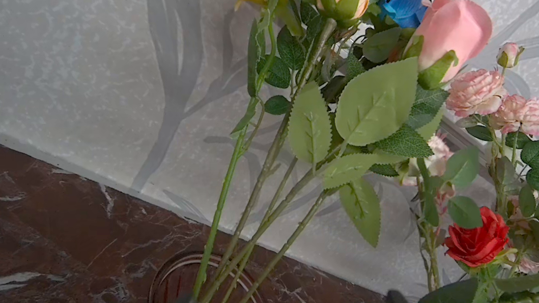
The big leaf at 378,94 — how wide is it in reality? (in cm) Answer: approx. 6 cm
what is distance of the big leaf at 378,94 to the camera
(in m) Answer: approx. 0.24 m
